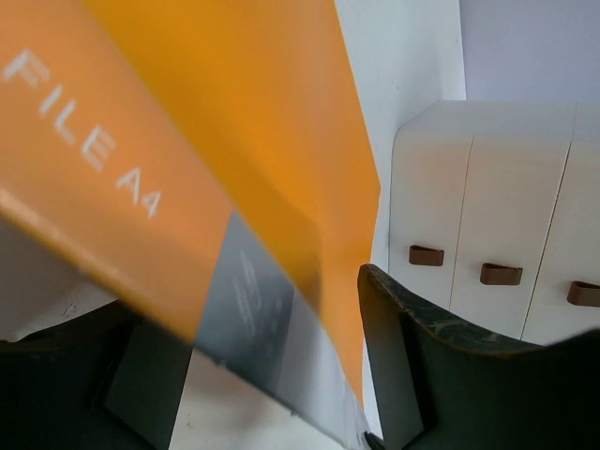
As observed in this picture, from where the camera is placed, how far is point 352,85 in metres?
0.284

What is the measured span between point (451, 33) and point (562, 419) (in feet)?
1.826

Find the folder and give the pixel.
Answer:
(234, 112)

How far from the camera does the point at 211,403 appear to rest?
225 mm

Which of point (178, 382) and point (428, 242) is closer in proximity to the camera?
point (178, 382)

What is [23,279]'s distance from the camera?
12.7 cm

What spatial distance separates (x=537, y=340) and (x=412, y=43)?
13.39 inches

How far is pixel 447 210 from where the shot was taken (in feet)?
1.250

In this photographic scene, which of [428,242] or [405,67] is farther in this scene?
[428,242]

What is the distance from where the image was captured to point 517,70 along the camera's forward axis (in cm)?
54.1

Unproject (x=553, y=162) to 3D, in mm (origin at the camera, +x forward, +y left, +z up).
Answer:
(313, -224, 57)

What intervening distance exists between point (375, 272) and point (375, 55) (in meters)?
0.254

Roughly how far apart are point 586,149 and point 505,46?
0.297 meters

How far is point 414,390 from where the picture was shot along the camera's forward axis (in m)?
0.078

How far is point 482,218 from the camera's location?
14.33 inches

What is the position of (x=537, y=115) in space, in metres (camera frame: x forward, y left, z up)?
(0.374, -0.251, 0.116)

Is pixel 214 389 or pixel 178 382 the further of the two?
pixel 214 389

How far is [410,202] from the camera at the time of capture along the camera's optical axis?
1.321 feet
